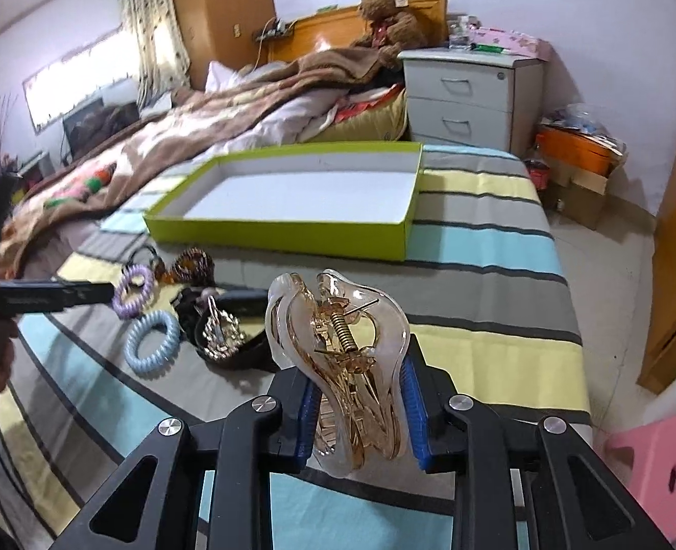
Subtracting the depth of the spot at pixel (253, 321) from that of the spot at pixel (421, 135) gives 80 centimetres.
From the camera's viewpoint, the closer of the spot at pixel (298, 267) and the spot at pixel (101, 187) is the spot at pixel (298, 267).
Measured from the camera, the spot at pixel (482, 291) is 19 centimetres away.
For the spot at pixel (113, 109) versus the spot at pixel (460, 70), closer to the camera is the spot at pixel (460, 70).
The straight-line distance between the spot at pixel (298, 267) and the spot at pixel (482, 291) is 13 centimetres.
